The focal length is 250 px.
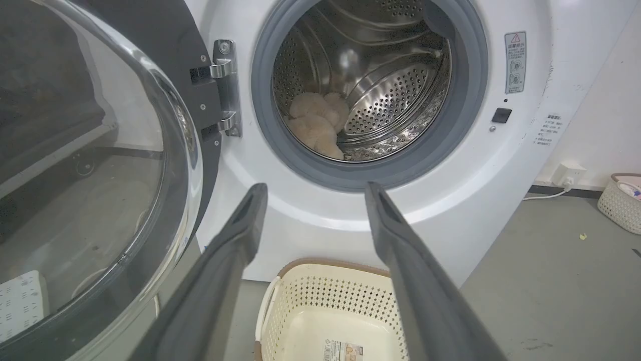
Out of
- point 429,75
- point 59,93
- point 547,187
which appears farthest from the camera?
point 547,187

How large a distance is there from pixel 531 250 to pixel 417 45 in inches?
29.38

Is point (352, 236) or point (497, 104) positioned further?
point (352, 236)

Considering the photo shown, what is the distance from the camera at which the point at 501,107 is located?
34.8 cm

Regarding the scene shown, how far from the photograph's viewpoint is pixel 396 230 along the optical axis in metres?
0.077

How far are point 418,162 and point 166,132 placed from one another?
36.3 centimetres

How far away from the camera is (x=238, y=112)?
0.376 m

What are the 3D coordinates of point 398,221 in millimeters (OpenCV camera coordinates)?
(27, 16, 81)

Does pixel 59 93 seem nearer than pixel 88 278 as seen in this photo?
Yes

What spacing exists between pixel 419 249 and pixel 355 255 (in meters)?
0.474

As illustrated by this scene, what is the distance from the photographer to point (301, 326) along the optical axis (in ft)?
1.757

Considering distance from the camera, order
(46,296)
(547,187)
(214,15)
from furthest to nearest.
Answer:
(547,187)
(214,15)
(46,296)

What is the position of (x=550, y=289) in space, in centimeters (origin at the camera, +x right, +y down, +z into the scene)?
(66.3, 32.5, 64.9)

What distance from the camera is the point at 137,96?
0.200 meters

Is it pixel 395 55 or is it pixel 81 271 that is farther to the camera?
pixel 395 55

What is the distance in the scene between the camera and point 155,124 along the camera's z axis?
0.222 meters

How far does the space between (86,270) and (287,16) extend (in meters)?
0.370

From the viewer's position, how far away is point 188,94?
0.281 meters

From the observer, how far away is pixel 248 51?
0.334m

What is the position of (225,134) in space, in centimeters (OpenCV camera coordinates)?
(-14.9, -6.5, 40.0)

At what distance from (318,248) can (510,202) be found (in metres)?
0.363

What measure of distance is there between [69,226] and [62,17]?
0.626 feet

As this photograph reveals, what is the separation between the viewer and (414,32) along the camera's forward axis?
0.620m
